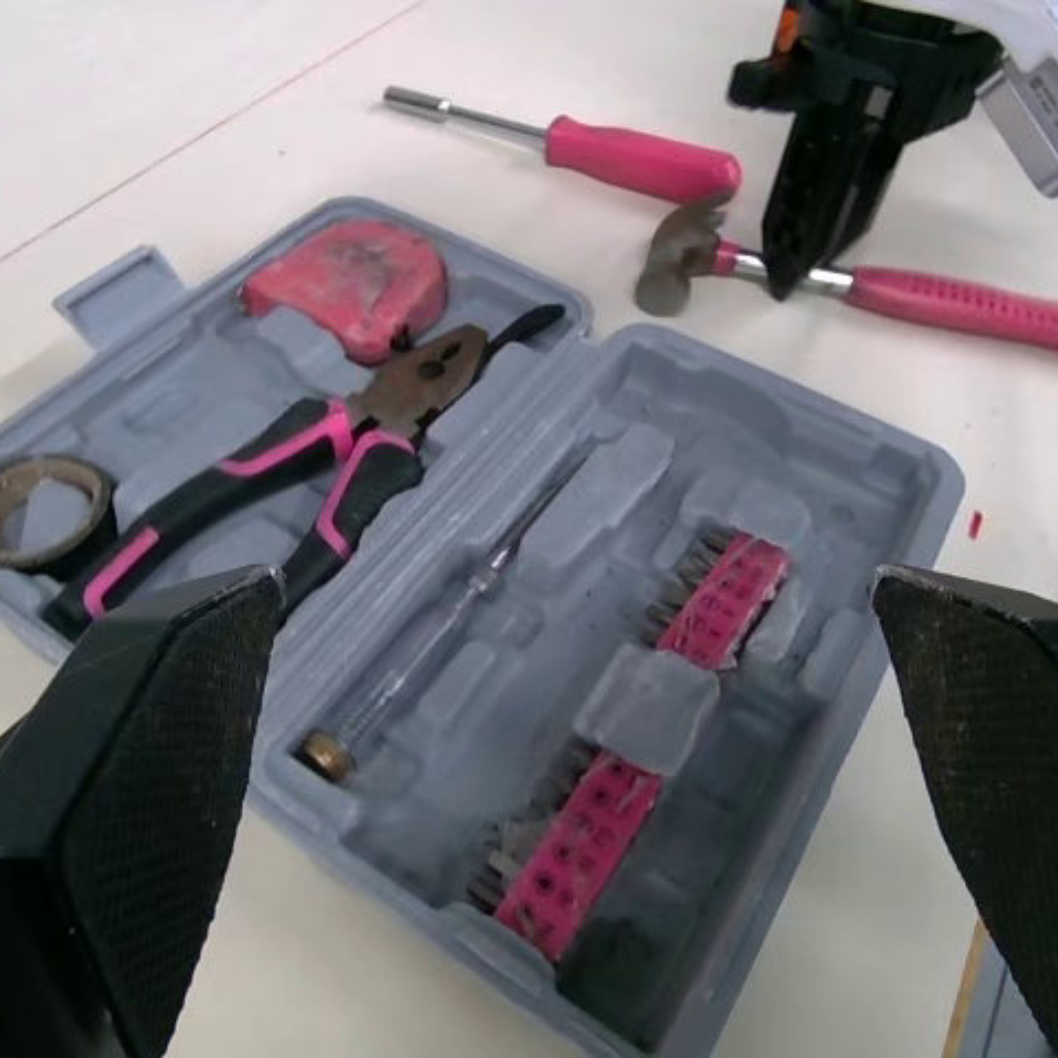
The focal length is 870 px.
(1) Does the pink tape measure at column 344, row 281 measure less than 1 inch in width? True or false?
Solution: false
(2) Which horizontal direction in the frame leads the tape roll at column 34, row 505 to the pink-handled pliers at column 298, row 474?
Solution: right
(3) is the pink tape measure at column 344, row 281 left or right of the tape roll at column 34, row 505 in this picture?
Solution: right
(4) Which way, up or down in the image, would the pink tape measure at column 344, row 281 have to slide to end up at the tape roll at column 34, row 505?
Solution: down
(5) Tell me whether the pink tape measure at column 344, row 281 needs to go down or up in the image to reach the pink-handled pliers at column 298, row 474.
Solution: down
